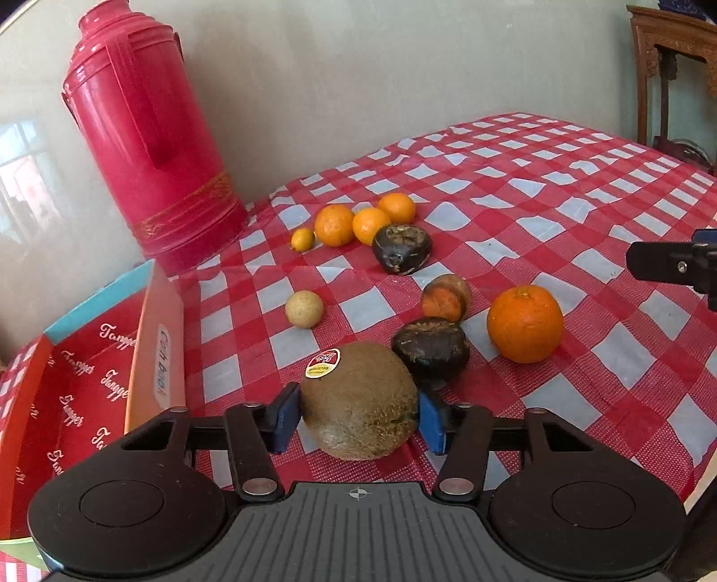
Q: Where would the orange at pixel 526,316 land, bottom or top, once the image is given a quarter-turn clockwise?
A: bottom
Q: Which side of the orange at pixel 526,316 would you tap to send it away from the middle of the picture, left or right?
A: left
